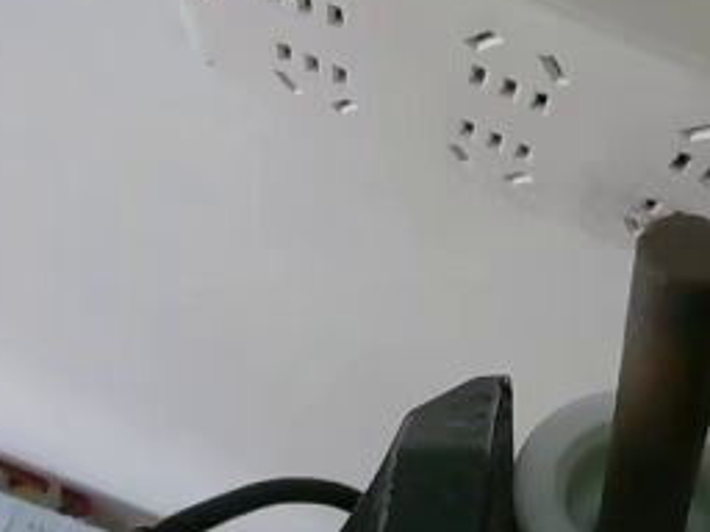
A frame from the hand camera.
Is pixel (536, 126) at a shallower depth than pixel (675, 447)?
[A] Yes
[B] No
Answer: B
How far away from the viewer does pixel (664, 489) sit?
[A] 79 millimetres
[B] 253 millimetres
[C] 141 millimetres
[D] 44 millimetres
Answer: A
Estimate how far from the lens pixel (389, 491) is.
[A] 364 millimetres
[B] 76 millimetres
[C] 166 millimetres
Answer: B
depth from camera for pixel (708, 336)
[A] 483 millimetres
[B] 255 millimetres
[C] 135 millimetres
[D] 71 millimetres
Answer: D
